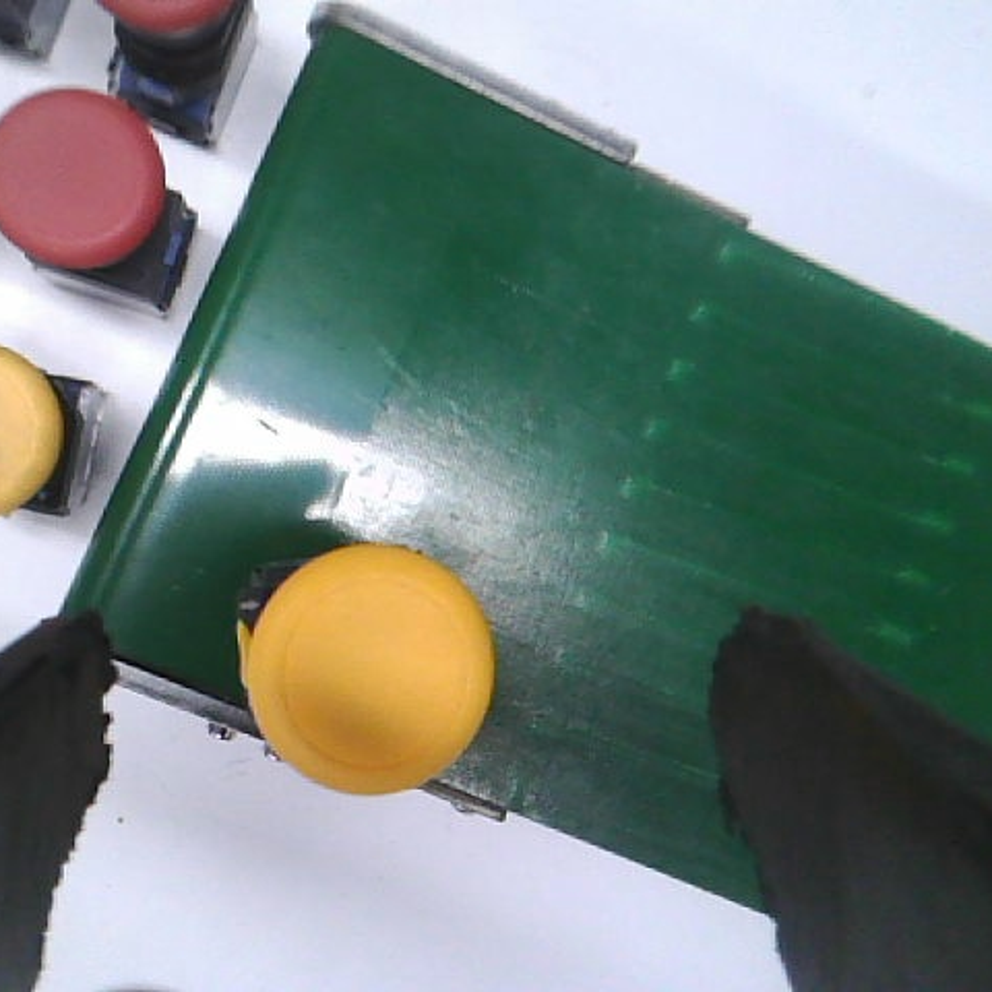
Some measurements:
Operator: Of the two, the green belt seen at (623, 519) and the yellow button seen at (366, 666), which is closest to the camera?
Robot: the yellow button
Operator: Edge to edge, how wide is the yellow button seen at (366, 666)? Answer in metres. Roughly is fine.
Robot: 0.04 metres
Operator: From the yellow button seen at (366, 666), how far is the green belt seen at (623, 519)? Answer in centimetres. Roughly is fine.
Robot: 9 centimetres
